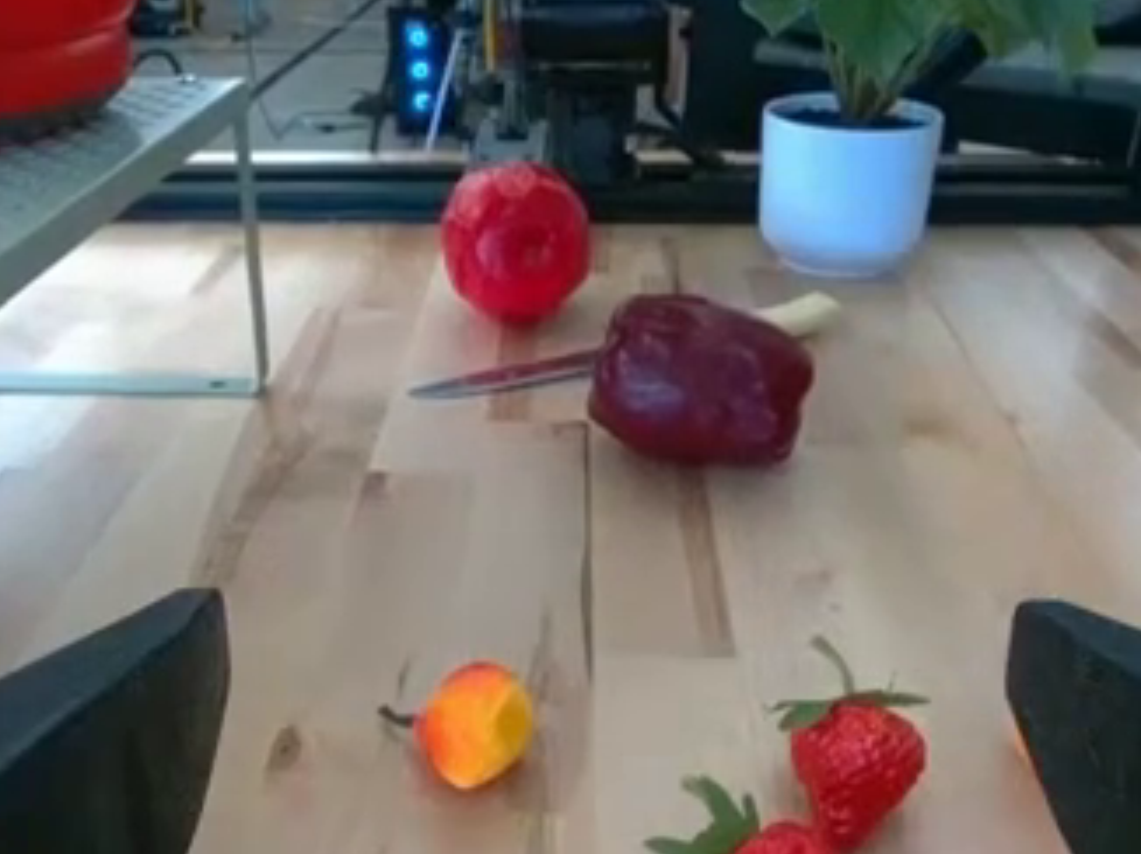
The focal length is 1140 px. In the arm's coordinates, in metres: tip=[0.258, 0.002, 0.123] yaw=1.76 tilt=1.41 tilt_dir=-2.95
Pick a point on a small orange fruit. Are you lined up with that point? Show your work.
Small orange fruit: at (477, 719)
Going straight down, the gripper lands: below the image
Error right in the image ≈ -0.024 m
Error up in the image ≈ 0.142 m
Image right, in the arm's axes = (cos(yaw), sin(yaw)) = (cos(1.76), sin(1.76)) = (-0.188, 0.982)
Image up, in the arm's axes = (-sin(yaw), cos(yaw)) = (-0.982, -0.188)
Move = error right * image right + error up * image up = -0.024 * (-0.188, 0.982) + 0.142 * (-0.982, -0.188) = (-0.135, -0.050) m
New position = tip + move = (0.258, 0.002) + (-0.135, -0.050) = (0.123, -0.048) m
Distance to move = sqrt((-0.135)^2 + (-0.050)^2) = 0.144 m
Lined up (within 0.02 m)? 0.144 >= 0.02, so no
